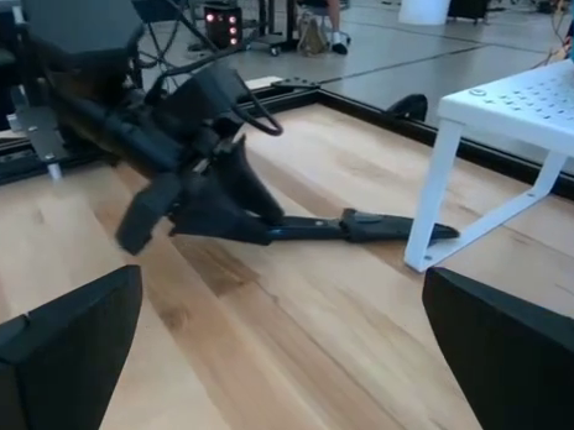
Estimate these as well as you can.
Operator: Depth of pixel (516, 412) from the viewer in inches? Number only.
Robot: 3.2
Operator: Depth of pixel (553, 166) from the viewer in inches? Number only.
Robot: 16.7
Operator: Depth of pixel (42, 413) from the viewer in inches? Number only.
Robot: 2.4
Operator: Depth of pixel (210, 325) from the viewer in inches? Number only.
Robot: 10.7
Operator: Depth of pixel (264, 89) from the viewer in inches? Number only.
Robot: 26.0
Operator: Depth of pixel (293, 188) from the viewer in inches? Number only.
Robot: 17.1
